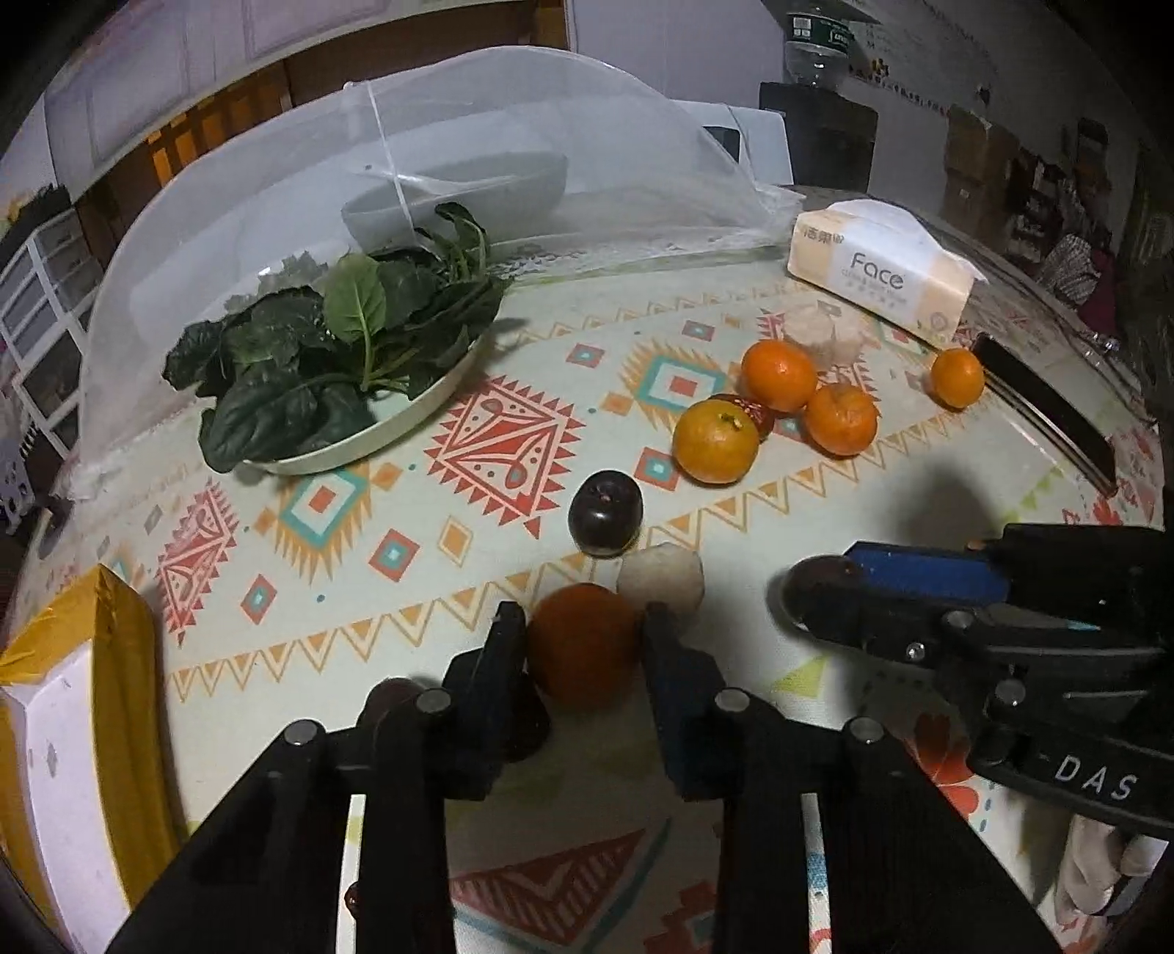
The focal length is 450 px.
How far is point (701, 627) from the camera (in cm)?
14.3
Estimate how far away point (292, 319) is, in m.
0.175
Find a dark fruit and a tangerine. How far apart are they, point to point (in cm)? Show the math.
Dark fruit: pixel (605, 518), depth ≈ 14.5 cm
Tangerine: pixel (780, 379), depth ≈ 18.1 cm
Difference across the image ≈ 9.9 cm
Depth difference = 18.1 - 14.5 = 3.6 cm
Distance = sqrt(difference across the image^2 + depth difference^2) = sqrt(9.9^2 + 3.6^2) = 10.5 cm
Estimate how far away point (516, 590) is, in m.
0.156
